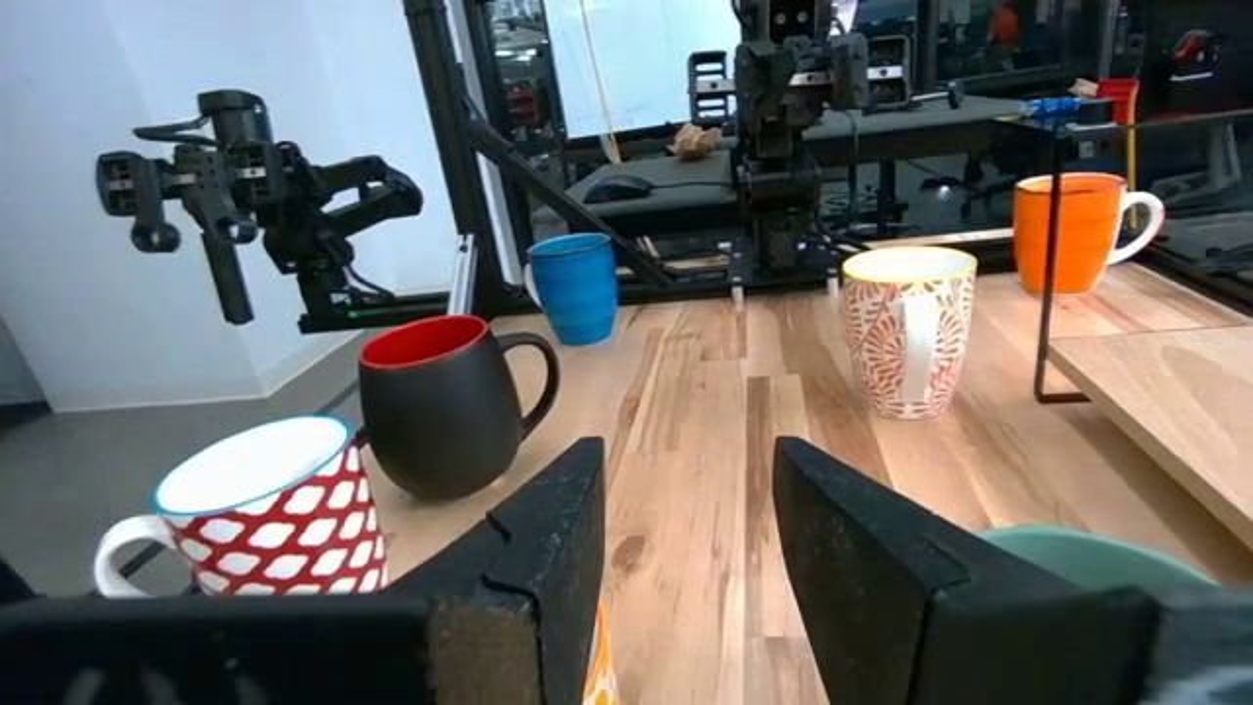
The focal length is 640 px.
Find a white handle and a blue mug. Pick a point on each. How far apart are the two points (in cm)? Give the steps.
White handle: at (145, 527), depth ≈ 26.9 cm
Blue mug: at (572, 271), depth ≈ 64.8 cm
Offset across the image ≈ 21.3 cm
Depth offset = 64.8 - 26.9 = 37.9 cm
Straight-line distance = √(offset across the image² + depth offset²) = √(21.3² + 37.9²) = 43.5 cm
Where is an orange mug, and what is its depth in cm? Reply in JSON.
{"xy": [1099, 198], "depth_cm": 56.4}
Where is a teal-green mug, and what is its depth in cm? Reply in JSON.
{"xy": [1103, 564], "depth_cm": 19.1}
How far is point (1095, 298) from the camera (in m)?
0.597
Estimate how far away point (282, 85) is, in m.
2.747
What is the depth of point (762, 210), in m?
0.720
